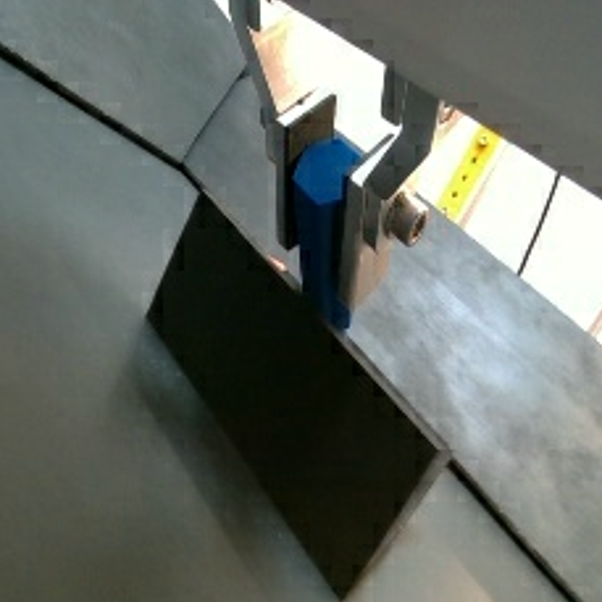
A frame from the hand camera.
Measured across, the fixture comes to 50mm.
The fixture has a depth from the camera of 145mm.
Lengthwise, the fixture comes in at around 119mm.
